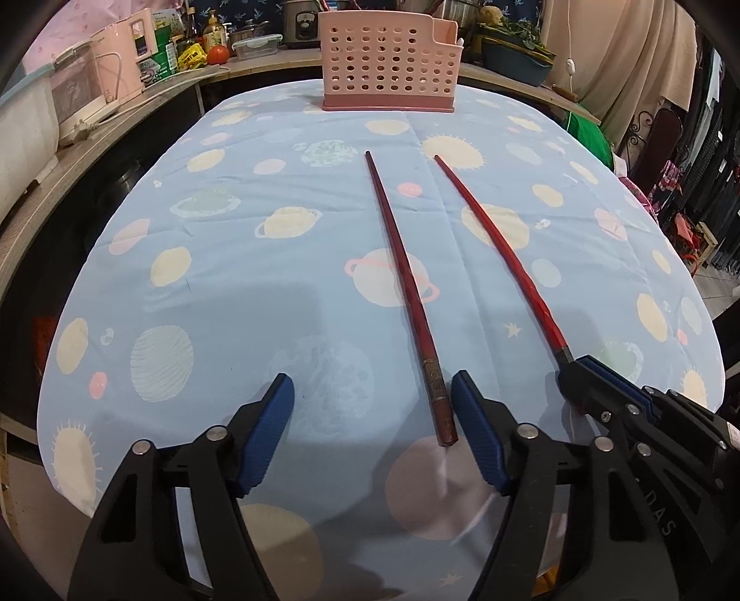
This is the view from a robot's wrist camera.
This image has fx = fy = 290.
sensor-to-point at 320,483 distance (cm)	9.9
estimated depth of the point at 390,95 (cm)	30.5
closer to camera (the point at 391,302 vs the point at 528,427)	point at 528,427
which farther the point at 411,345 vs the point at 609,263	point at 609,263
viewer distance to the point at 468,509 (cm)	9.2
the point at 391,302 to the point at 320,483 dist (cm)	9.6
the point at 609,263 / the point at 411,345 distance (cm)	19.3
